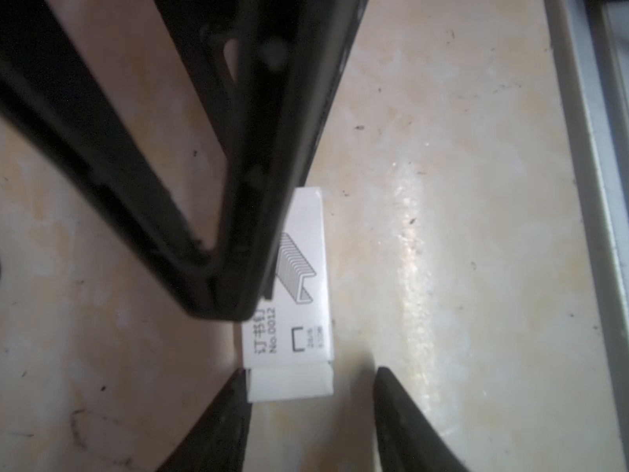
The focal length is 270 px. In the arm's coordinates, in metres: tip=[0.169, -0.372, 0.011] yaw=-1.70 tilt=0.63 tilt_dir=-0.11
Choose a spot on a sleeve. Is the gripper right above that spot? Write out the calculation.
Sleeve: at (298, 286)
Where the gripper would land: (311, 386)
Gap right in the image ≈ -0.003 m
Gap up in the image ≈ 0.033 m
Image right, in the arm's axes = (cos(yaw), sin(yaw)) = (cos(-1.70), sin(-1.70)) = (-0.129, -0.992)
Image up, in the arm's axes = (-sin(yaw), cos(yaw)) = (0.992, -0.129)
Move = gap right × image right + gap up × image up = -0.003 × (-0.129, -0.992) + 0.033 × (0.992, -0.129) = (0.033, -0.001) m
New position = tip + move = (0.169, -0.372) + (0.033, -0.001) = (0.202, -0.373) m
Length of the move = √(0.033² + (-0.001)²) = 0.033 m
Lined up (within 0.02 m)? 0.033 ≥ 0.02, so no
